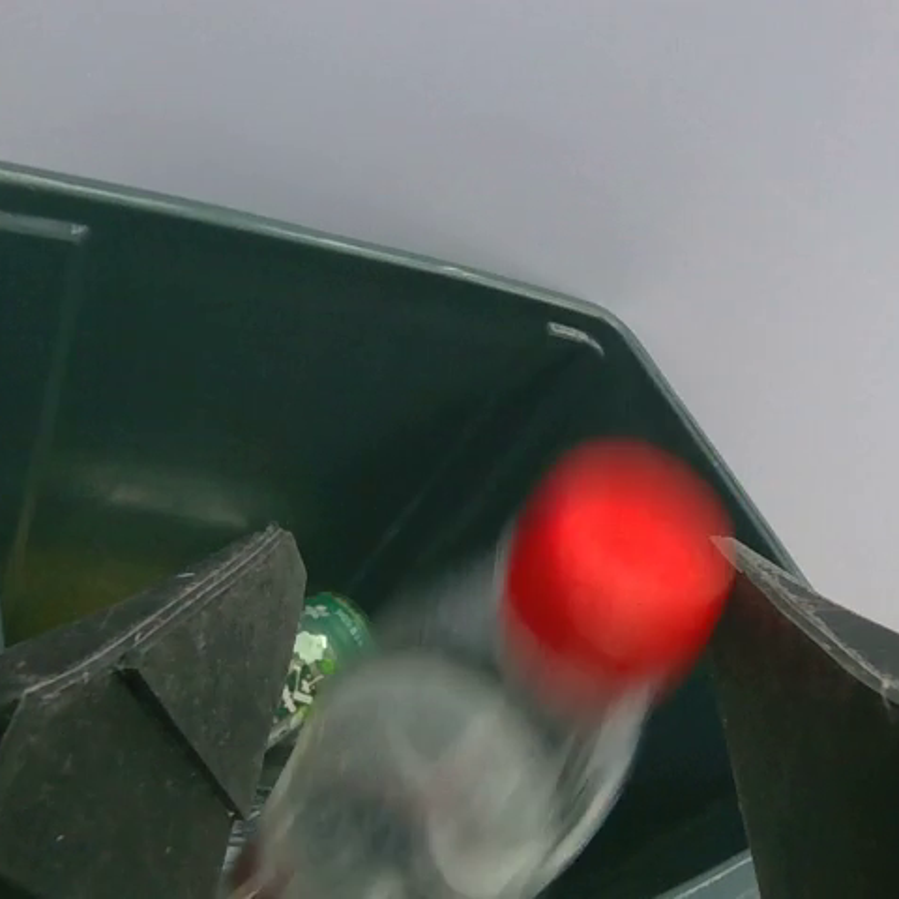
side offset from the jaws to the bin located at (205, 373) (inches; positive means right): -4.6
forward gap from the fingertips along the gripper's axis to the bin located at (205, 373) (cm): 13.7
